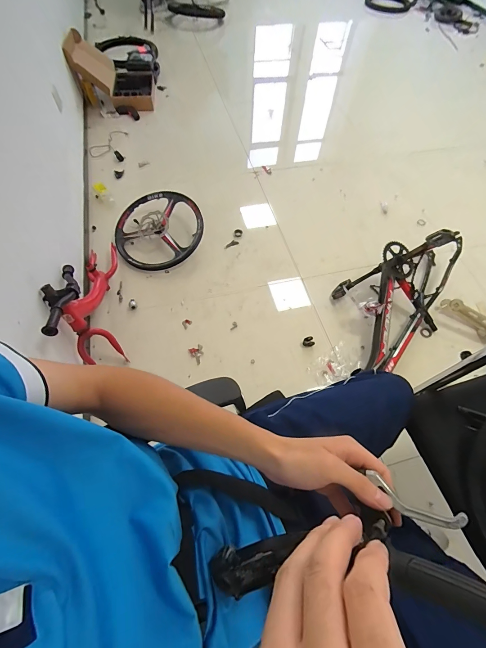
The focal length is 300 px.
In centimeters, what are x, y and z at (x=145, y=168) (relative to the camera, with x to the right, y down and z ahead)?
(-59.0, -94.0, 182.1)

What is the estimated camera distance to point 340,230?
193.4cm

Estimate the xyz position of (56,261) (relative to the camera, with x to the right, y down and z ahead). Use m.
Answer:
(-0.627, -0.209, 1.015)

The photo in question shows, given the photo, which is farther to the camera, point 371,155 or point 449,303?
point 371,155

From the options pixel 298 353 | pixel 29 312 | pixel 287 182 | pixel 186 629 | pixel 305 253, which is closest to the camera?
pixel 186 629

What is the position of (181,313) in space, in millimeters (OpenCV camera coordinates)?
(-257, -42, 1257)

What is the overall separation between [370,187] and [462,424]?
1468 millimetres

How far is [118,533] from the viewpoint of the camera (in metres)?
0.26

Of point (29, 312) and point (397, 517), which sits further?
point (29, 312)

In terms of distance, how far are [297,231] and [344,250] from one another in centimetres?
33.8

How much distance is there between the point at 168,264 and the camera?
4.497 feet

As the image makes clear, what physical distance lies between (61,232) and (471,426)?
126.5cm

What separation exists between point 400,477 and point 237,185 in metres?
1.75

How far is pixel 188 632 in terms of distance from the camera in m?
0.27

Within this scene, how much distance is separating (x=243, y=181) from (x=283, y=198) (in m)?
0.27

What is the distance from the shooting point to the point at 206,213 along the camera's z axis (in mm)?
2054

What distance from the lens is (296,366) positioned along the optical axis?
3.774ft

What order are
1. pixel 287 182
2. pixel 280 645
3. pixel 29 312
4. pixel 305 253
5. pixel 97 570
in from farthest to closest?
pixel 305 253 → pixel 287 182 → pixel 29 312 → pixel 97 570 → pixel 280 645

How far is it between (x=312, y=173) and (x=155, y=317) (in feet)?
4.04

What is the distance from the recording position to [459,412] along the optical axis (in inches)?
25.98

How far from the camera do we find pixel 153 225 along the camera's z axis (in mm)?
1391

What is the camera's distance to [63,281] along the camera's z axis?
1049 mm

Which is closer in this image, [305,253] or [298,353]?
[298,353]
